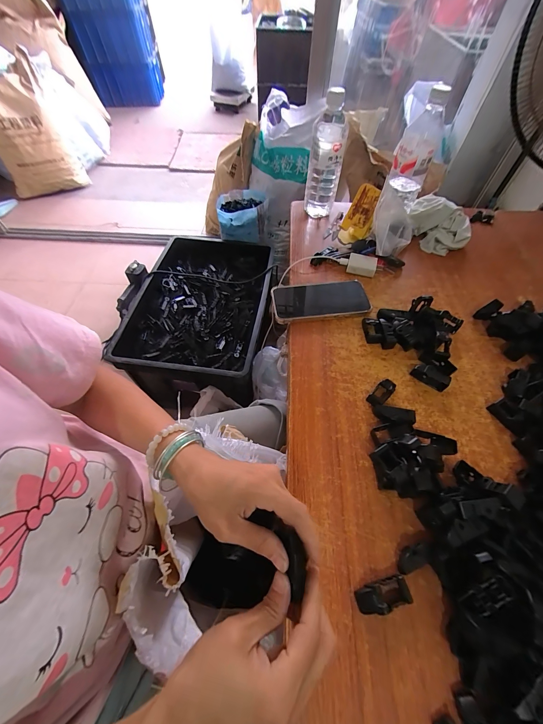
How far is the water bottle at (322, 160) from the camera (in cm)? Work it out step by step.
Endpoints: (337, 87), (317, 218)
True span ≈ 27.8 cm
Span in the image = sqrt((337 - 317)^2 + (218 - 87)^2) = 133 px
Focal length ≈ 270 px
Depth = focal length * true span / span in the image = 270 * 27.8 / 133 = 56.4 cm
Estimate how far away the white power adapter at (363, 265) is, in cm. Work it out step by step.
Endpoints: (347, 262), (376, 267)
True span ≈ 5.8 cm
Span in the image = sqrt((376 - 347)^2 + (267 - 262)^2) = 29 px
Depth = focal length * true span / span in the image = 270 * 5.8 / 29 = 54.0 cm
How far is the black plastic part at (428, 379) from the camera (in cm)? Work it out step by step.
Endpoints: (414, 366), (448, 386)
True span ≈ 5.8 cm
Span in the image = sqrt((448 - 414)^2 + (386 - 366)^2) = 39 px
Depth = focal length * true span / span in the image = 270 * 5.8 / 39 = 40.2 cm
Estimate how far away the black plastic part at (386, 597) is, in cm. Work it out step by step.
Endpoints: (356, 605), (408, 588)
True span ≈ 5.3 cm
Span in the image = sqrt((408 - 356)^2 + (605 - 588)^2) = 55 px
Depth = focal length * true span / span in the image = 270 * 5.3 / 55 = 26.0 cm
